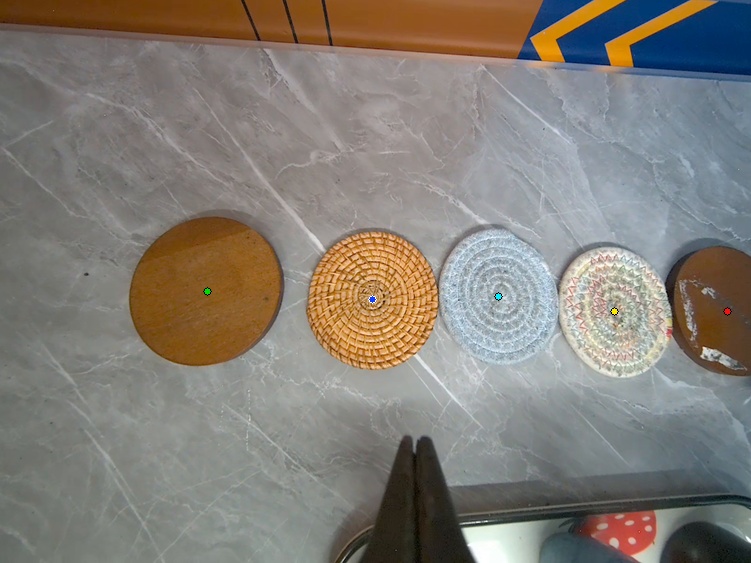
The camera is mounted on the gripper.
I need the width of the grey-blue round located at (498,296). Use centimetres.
10 centimeters
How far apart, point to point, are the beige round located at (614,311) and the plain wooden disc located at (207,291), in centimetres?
34 centimeters
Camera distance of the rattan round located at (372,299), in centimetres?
26 centimeters
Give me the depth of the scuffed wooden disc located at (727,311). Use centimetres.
28 centimeters
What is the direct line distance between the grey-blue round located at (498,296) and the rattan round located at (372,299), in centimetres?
11 centimeters
